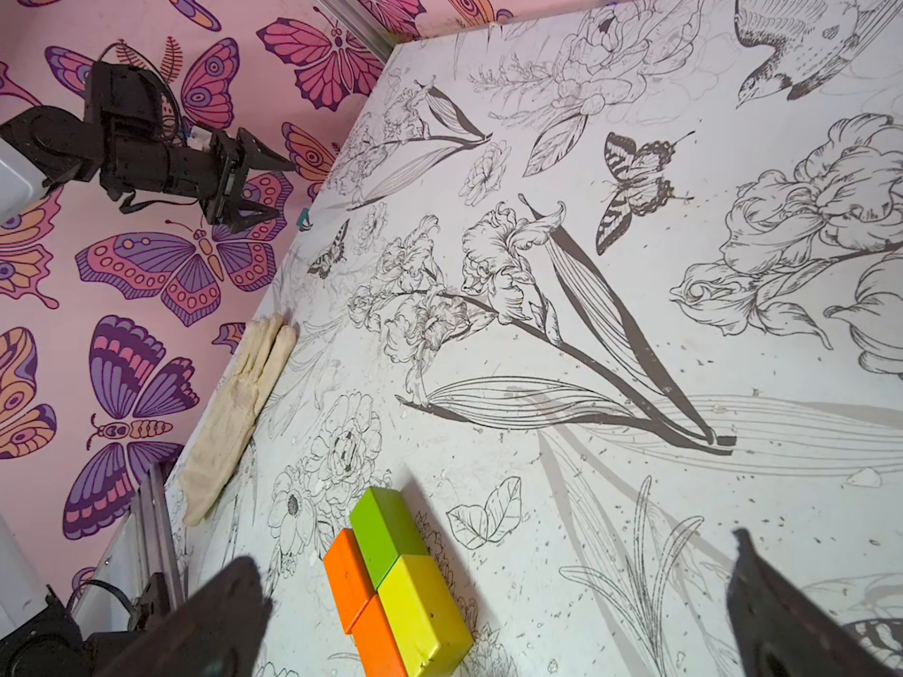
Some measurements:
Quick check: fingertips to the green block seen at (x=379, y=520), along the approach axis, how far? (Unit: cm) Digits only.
17.5
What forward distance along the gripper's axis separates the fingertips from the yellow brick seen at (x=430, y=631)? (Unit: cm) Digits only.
10.6
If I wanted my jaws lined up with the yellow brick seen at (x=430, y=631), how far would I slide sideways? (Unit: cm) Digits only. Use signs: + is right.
-3.6
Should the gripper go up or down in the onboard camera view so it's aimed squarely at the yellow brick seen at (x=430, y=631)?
down
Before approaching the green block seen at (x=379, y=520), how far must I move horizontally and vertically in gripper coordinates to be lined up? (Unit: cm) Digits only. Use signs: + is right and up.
[-8.0, -18.1]
